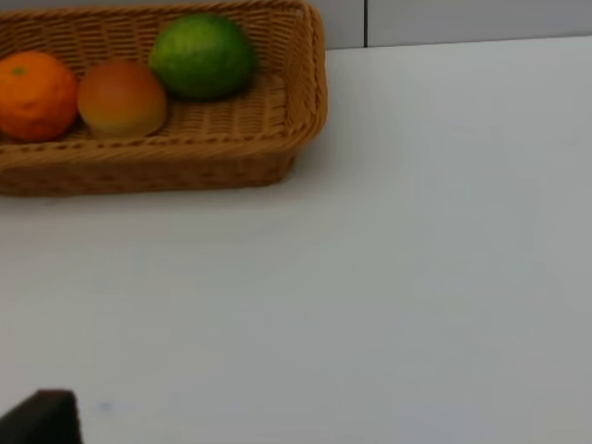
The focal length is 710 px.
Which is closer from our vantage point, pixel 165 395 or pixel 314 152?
pixel 165 395

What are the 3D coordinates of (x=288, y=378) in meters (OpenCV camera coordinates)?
(-0.005, 0.095, 0.426)

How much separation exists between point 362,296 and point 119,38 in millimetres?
328

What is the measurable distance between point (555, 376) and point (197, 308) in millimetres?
227

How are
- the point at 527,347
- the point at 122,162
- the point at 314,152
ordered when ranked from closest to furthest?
the point at 527,347 → the point at 122,162 → the point at 314,152

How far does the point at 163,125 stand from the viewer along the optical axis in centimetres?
58.6

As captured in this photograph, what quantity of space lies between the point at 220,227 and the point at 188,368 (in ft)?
0.392

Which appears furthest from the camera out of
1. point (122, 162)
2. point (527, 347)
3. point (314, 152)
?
point (314, 152)

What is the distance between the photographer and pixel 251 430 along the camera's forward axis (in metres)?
0.405

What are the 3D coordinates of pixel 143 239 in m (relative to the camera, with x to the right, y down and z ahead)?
(-0.110, 0.012, 0.519)

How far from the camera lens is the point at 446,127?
1.890 feet

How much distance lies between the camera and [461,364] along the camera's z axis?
0.422m

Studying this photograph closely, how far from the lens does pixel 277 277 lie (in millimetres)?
481

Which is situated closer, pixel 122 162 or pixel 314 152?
pixel 122 162

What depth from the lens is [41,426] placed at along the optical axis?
0.105 meters

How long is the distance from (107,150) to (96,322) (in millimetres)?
115

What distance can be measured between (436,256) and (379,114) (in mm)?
163

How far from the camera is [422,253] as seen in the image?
0.485m

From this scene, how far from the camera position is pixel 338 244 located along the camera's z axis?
498 mm

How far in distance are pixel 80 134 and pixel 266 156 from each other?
179 millimetres

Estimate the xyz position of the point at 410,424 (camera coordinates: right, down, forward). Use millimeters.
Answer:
(65, 115, 398)

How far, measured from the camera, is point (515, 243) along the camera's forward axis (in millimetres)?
484

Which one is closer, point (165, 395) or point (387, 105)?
point (165, 395)
